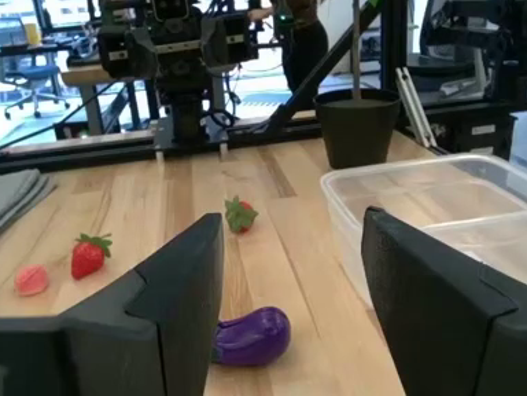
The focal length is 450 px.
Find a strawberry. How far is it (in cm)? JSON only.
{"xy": [94, 245], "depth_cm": 44.1}
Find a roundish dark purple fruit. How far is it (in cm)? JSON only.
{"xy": [251, 338], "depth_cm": 30.2}
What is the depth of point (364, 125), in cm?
58.7
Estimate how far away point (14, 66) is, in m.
4.24
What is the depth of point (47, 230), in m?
0.54
